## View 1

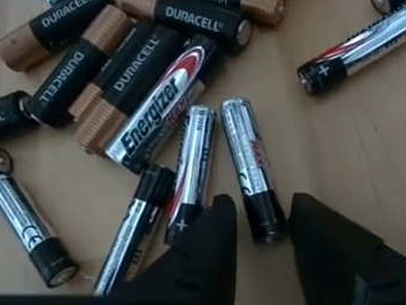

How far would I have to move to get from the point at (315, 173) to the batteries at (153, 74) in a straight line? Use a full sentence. The Euclidean distance from the point at (315, 173) to the batteries at (153, 74) measures 6.1 cm.
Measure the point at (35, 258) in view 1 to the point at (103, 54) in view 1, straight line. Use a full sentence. The Euclidean distance from the point at (35, 258) in view 1 to the point at (103, 54) in view 1 measures 7.2 cm.
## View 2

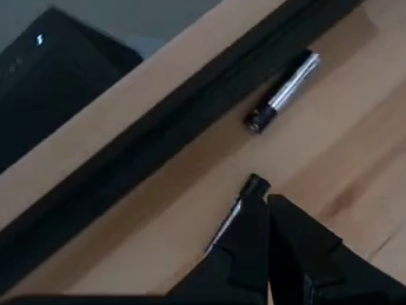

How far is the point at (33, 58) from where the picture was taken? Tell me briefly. The depth at the point at (33, 58) is 52.6 cm.
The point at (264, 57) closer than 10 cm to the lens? no
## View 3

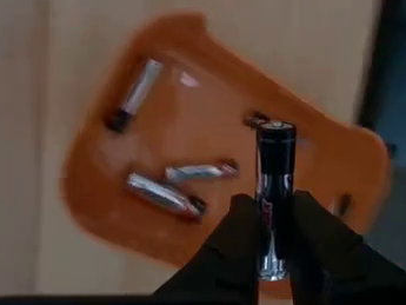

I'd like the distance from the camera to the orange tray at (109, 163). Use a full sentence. The camera is separated from the orange tray at (109, 163) by 21.1 cm.
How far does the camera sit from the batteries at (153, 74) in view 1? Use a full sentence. The z-distance from the camera to the batteries at (153, 74) in view 1 is 12.7 cm.
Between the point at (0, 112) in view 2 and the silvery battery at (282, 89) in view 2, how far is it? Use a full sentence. The straight-line distance between the silvery battery at (282, 89) in view 2 and the point at (0, 112) in view 2 is 47.0 cm.
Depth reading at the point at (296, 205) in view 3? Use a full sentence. The point at (296, 205) in view 3 lies at roughly 9.5 cm from the camera.
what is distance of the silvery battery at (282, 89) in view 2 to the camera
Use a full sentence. The z-distance from the camera to the silvery battery at (282, 89) in view 2 is 16.7 cm.
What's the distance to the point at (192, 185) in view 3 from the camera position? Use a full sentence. The depth at the point at (192, 185) in view 3 is 23.0 cm.
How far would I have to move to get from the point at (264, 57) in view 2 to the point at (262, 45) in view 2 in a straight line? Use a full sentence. The 3D distance between the point at (264, 57) in view 2 and the point at (262, 45) in view 2 comes to 0.5 cm.
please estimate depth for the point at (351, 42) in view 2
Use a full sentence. In camera coordinates, the point at (351, 42) in view 2 has a depth of 17.4 cm.
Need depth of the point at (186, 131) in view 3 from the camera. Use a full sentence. From the lens, the point at (186, 131) in view 3 is about 22.2 cm away.
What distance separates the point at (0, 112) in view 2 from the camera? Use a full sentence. From where the picture was taken, the point at (0, 112) in view 2 is about 52.3 cm away.
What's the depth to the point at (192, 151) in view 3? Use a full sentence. The point at (192, 151) in view 3 sits 22.6 cm from the camera.
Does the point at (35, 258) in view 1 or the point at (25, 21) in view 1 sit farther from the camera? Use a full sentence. Of the point at (35, 258) in view 1 and the point at (25, 21) in view 1, the one farther from the camera is the point at (25, 21) in view 1.
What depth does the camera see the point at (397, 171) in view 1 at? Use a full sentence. The point at (397, 171) in view 1 has a depth from the camera of 10.4 cm.
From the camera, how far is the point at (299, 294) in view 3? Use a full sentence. Measured from the camera, the point at (299, 294) in view 3 is 7.6 cm away.
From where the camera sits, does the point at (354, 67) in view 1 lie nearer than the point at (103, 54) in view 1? yes
